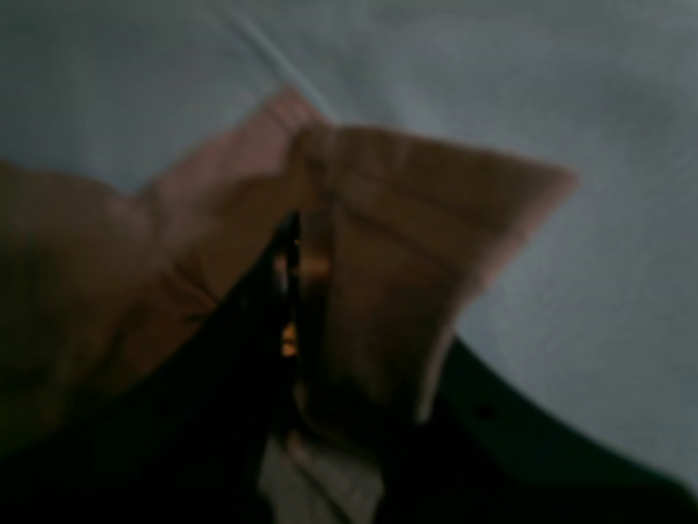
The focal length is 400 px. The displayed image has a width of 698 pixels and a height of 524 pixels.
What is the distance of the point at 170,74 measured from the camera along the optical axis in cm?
19.0

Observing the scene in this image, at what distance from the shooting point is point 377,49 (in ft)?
0.57

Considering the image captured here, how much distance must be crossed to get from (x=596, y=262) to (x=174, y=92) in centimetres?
20.1

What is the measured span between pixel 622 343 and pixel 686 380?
0.03 metres

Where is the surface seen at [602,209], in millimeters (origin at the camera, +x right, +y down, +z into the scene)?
(97, -20, 159)

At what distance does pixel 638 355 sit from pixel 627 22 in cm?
12.6

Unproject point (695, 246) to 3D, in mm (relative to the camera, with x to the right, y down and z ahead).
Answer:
(128, -6, 154)

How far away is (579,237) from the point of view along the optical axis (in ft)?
0.53

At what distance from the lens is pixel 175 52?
0.621 ft

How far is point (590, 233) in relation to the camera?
160mm

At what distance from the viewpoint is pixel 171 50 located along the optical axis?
0.19 meters

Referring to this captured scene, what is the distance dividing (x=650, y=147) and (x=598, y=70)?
3.5 centimetres

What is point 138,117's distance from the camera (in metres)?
0.19

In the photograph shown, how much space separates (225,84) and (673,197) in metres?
0.19

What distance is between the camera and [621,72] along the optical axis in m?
0.15

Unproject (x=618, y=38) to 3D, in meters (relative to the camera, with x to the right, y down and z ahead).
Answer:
(0.101, -0.084, 0.154)

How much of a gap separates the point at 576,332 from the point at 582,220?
4.4 cm

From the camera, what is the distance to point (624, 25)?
0.15 meters
